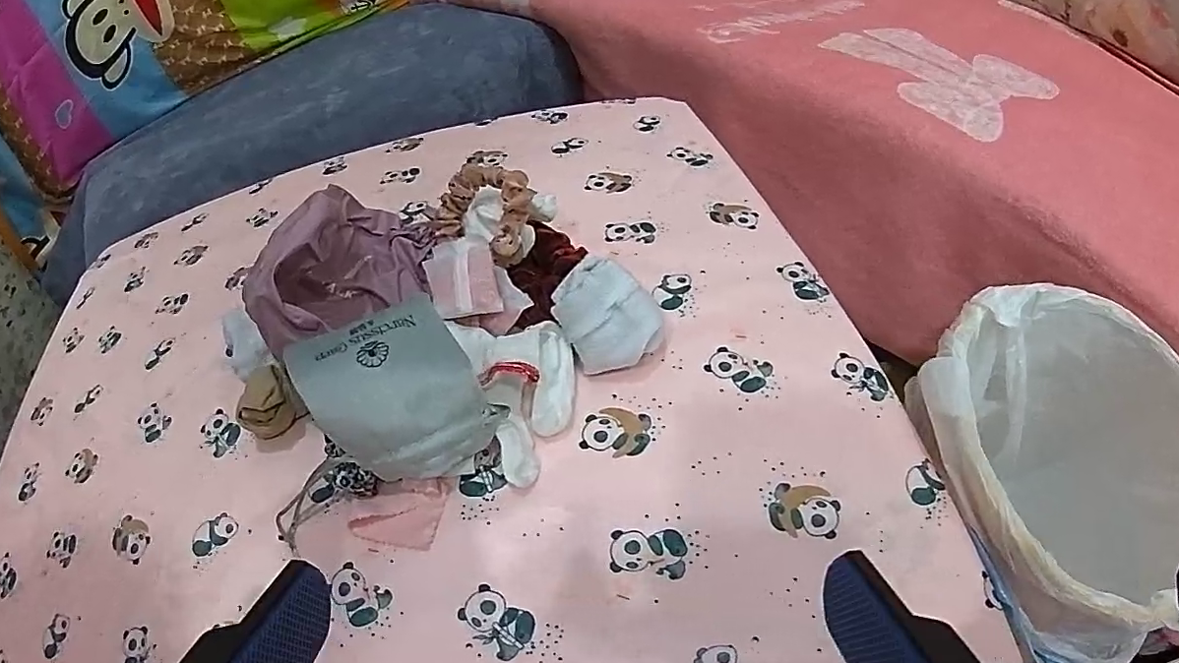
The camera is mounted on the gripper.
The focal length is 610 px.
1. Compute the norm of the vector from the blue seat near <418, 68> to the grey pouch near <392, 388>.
Approximately 0.632 meters
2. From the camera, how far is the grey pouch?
Approximately 0.251 meters
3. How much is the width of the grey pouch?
Approximately 0.070 meters
